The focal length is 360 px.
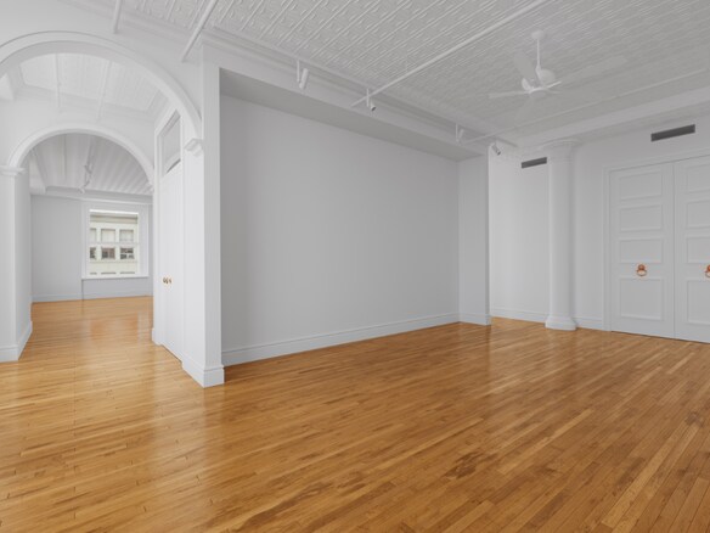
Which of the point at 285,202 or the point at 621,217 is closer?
the point at 285,202

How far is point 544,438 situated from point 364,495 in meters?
1.40

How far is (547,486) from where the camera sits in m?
1.99

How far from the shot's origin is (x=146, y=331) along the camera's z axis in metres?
6.42

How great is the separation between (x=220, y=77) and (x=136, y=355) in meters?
3.62

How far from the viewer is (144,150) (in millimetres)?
5568

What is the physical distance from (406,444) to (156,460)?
5.18 feet

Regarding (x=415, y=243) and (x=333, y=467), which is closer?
(x=333, y=467)

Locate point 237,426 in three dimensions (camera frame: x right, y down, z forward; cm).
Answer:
(-88, 119, 270)

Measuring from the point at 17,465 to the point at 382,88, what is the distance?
4.62 meters

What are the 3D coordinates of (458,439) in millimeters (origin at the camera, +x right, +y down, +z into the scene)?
(707, 1182, 2501)

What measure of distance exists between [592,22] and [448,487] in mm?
4417

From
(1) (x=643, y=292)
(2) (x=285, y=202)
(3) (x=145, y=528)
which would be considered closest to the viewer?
(3) (x=145, y=528)

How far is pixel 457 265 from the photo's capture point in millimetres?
7318

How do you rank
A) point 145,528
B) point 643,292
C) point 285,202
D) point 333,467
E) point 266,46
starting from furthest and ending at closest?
point 643,292 → point 285,202 → point 266,46 → point 333,467 → point 145,528

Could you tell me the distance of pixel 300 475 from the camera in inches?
81.9

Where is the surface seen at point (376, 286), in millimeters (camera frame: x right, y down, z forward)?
(339, 323, 5905)

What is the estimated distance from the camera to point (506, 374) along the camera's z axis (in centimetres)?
397

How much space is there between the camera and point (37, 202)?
10909 mm

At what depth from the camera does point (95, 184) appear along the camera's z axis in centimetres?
1082

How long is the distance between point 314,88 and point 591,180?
5.22 meters

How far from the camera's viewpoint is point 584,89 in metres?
5.14

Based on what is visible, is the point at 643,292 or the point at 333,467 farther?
the point at 643,292
